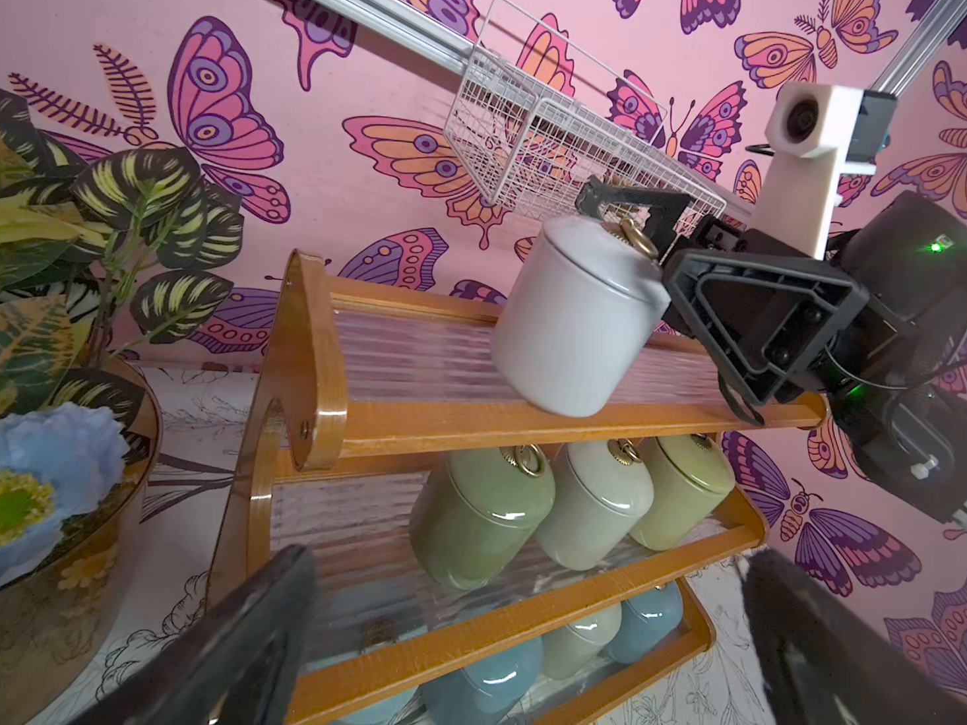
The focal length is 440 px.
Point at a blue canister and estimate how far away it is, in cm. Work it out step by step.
Pixel: (654, 611)
Endpoints: (605, 655), (678, 588)
Span in the image = sqrt((678 - 605)^2 + (655 - 588)^2) = 99 px
Actual span ≈ 9.3 cm
Distance from the camera = focal length * actual span / span in the image = 440 * 9.3 / 99 = 41.3 cm
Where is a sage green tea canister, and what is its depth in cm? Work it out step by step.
Pixel: (486, 498)
Endpoints: (433, 470), (523, 543)
Span in the image = sqrt((523 - 433)^2 + (543 - 470)^2) = 116 px
Actual span ≈ 6.8 cm
Distance from the camera = focal length * actual span / span in the image = 440 * 6.8 / 116 = 25.8 cm
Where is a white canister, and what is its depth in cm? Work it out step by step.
Pixel: (587, 303)
Endpoints: (515, 280), (645, 342)
Span in the image = sqrt((645 - 515)^2 + (342 - 280)^2) = 144 px
Actual span ≈ 7.0 cm
Distance from the camera = focal length * actual span / span in the image = 440 * 7.0 / 144 = 21.4 cm
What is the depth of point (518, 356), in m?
0.222
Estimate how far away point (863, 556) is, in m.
0.703
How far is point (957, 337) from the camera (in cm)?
25.2
